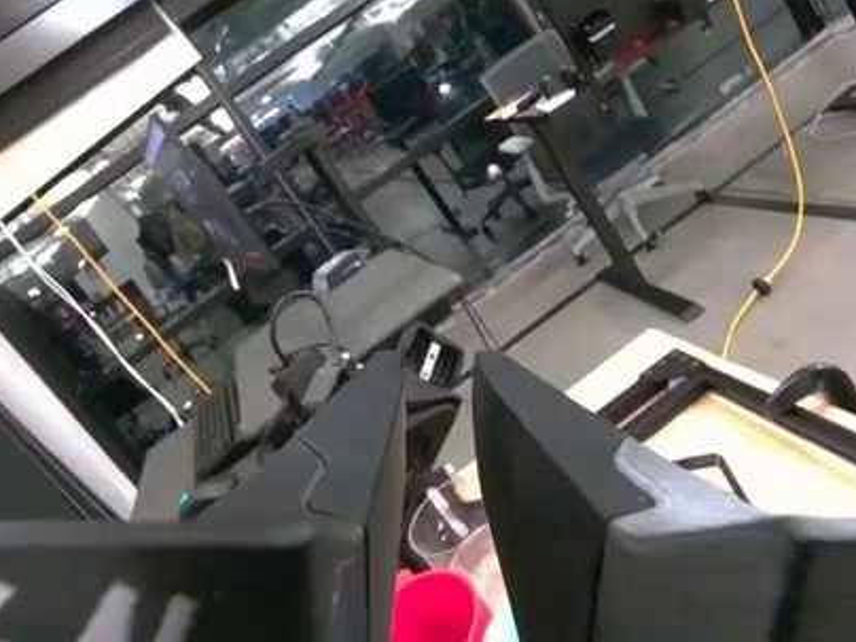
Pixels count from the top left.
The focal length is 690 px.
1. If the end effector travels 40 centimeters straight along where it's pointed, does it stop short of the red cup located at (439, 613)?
no
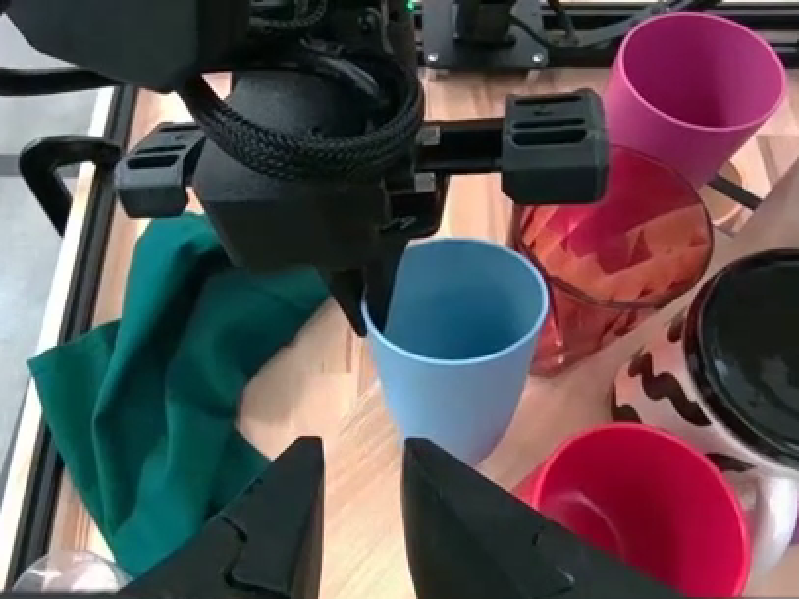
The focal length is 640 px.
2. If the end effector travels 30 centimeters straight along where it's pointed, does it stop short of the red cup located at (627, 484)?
no
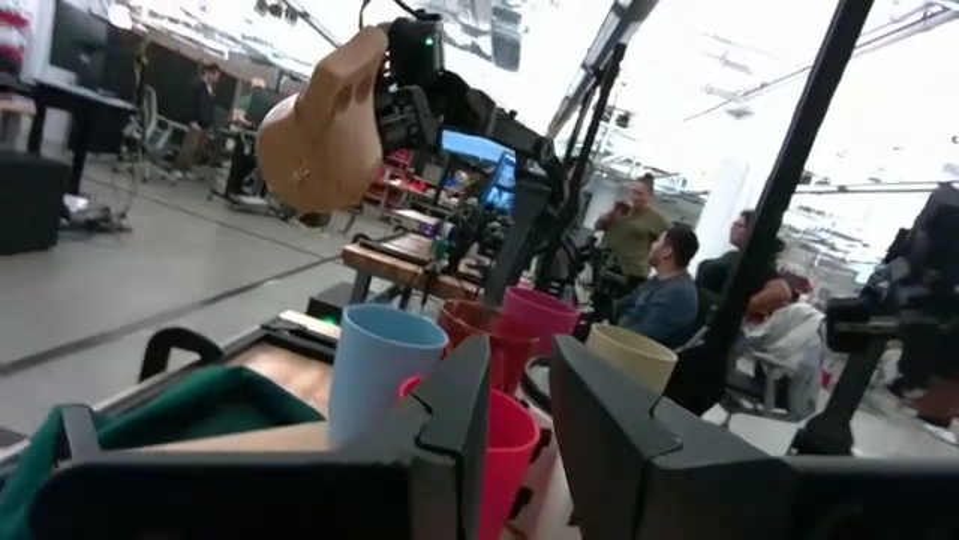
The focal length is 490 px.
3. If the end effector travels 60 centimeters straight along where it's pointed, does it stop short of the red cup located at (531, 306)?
no
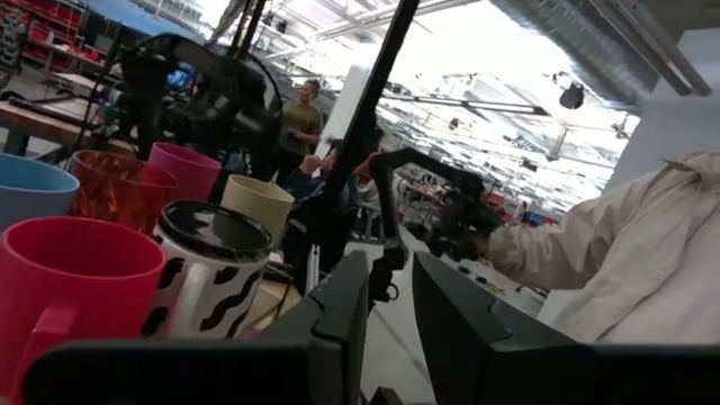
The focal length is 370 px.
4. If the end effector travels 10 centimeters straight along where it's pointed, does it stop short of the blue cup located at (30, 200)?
yes
